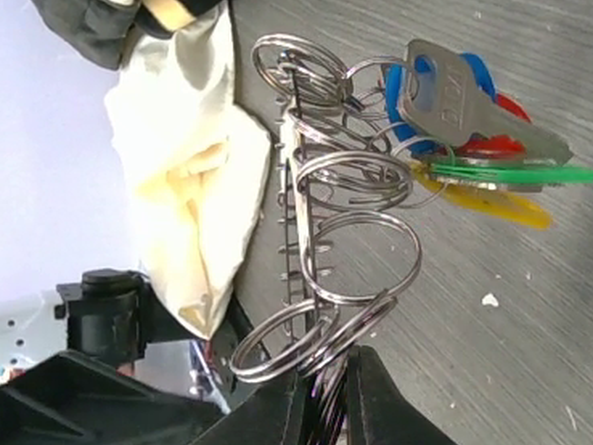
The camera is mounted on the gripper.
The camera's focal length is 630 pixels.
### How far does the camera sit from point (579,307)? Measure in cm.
Around 24.3 cm

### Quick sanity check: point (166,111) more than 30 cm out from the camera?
Yes

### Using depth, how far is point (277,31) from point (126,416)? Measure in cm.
Around 36.9 cm

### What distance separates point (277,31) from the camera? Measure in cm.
Around 49.9 cm

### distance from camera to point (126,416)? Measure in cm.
Around 19.7 cm

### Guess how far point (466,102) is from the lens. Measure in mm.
Around 172 mm

